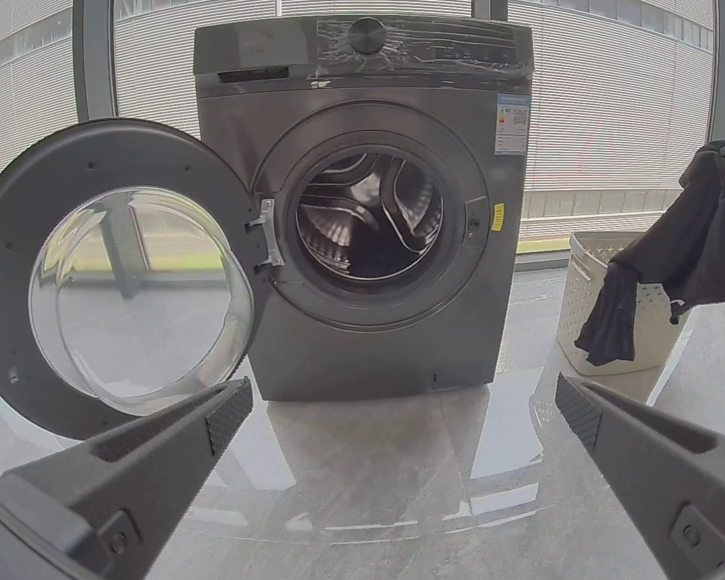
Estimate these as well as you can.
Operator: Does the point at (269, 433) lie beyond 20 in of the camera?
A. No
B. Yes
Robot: B.
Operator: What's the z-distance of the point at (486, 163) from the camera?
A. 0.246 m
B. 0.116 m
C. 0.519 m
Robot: C.
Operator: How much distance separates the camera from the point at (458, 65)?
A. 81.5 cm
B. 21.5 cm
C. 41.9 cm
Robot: C.
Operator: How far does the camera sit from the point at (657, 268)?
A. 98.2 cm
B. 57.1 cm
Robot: B.
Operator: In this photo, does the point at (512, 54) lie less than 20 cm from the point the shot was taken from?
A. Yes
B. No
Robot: B.
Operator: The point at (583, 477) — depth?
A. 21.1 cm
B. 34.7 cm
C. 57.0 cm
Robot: C.
